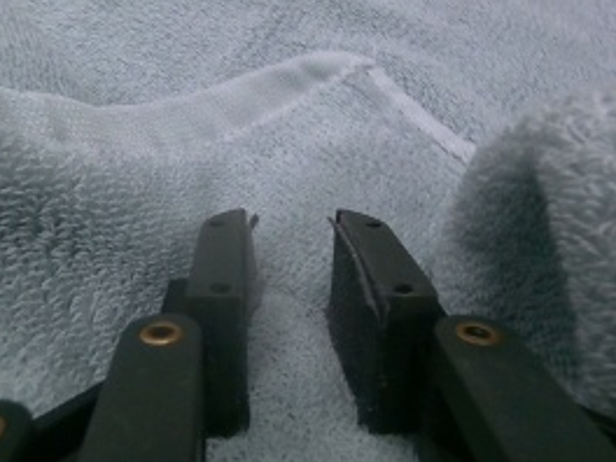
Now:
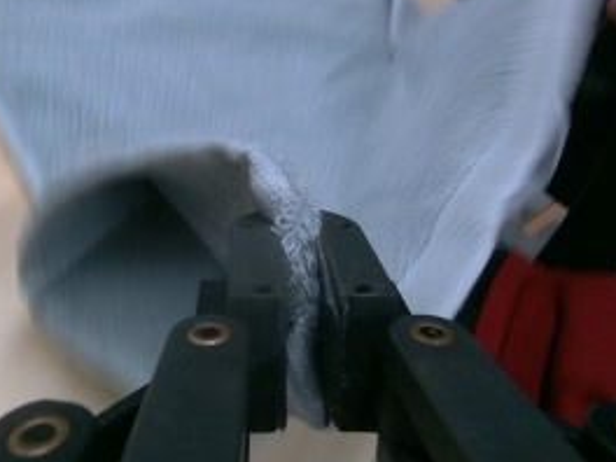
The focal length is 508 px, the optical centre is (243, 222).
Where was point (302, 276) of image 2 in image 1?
moved
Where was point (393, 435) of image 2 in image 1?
on the gripper
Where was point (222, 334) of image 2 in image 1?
on the gripper
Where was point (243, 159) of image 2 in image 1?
moved
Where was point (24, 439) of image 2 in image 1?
on the gripper
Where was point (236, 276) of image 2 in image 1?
on the gripper
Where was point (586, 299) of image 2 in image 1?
out of view
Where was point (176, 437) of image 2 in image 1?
on the gripper
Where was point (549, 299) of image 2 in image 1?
out of view
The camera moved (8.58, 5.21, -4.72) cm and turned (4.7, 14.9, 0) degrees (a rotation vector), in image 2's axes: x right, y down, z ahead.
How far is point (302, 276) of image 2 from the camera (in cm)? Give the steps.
In image 1: it moved, so can't triangulate
Depth ≈ 9.4 cm
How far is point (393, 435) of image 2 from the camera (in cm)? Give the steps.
In image 1: it moves with the camera, so can't triangulate
Depth ≈ 7.0 cm
